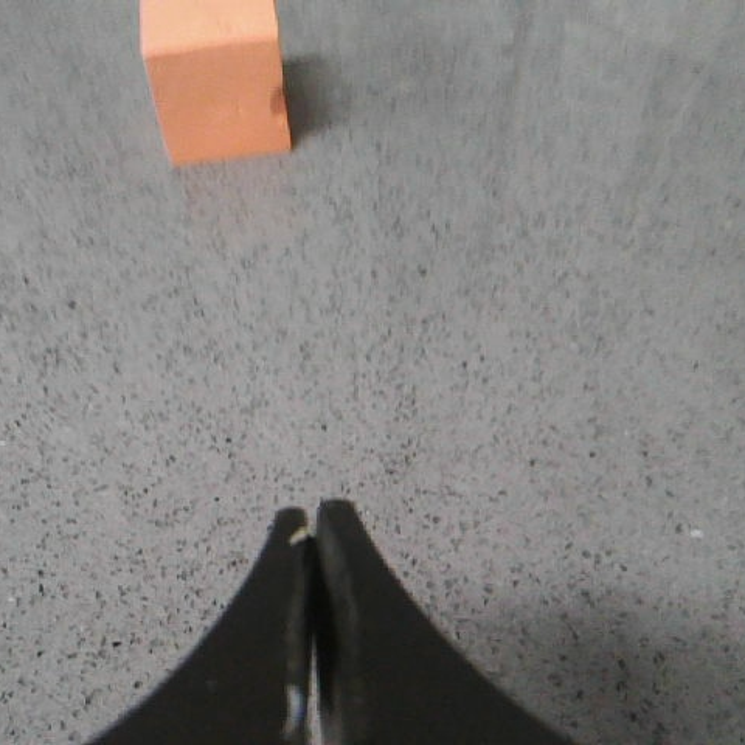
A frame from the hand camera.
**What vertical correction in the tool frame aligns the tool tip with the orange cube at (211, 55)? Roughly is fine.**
up 8 cm

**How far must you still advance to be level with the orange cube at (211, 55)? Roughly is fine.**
about 25 cm

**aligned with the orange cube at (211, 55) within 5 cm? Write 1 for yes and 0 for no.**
0

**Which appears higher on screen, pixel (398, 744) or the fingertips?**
the fingertips

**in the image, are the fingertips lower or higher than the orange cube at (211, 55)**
lower

